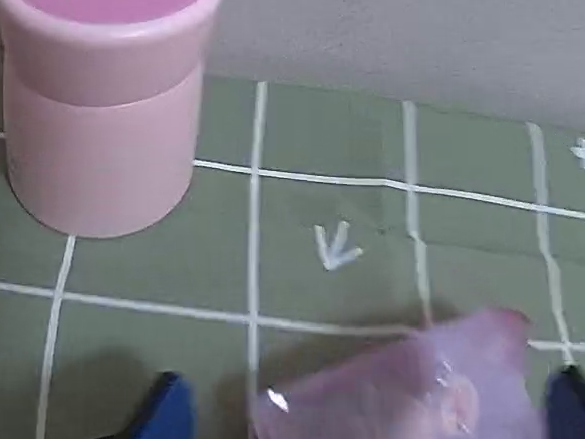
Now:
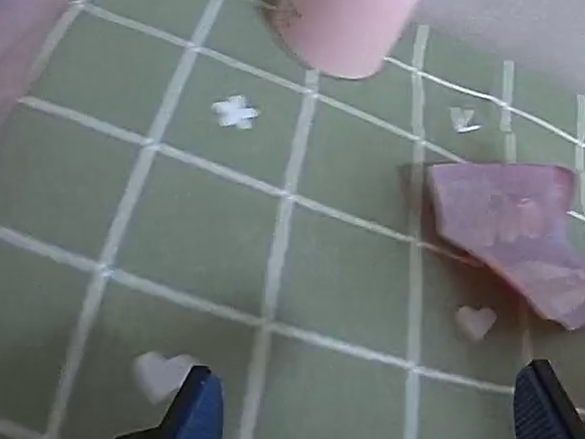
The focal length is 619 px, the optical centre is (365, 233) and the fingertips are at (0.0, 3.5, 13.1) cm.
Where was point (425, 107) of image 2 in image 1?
[264, 247]
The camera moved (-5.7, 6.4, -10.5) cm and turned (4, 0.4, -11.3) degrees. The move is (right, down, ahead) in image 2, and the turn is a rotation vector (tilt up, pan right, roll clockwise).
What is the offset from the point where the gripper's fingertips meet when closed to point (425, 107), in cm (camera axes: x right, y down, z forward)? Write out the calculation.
In image 1: (264, 247)
Lens distortion: small
Corrected for the turn = (264, 247) rotated by (-4, -0.4, 11.3) degrees = (254, 270)
Shift in x = 254 − 425 = -171 px
Pixels from centre = 254 − 365 = -111 px
Depth = (focal length × move right − pixels from centre × move ahead) ÷ shift = (619 × (-5.7) − (-111) × (-10.5)) ÷ (-171) = (-3528.3 − 1165.5) ÷ (-171) = -4693.8 ÷ (-171) = 27.4 cm
Right of the camera = (x − centre x) × depth ÷ focal length = (425 − 365) × 27.4 ÷ 619 = 2.7 cm
Down from the camera = (y − centre y) × depth ÷ focal length = (107 − 233) × 27.4 ÷ 619 = -5.6 cm
From the fingertips = (right, down, depth) − fingertips = (2.7, -5.6, 27.4) − (0.0, 3.5, 13.1) = (2.7, -9.1, 14.3) cm
Between the fingers? no
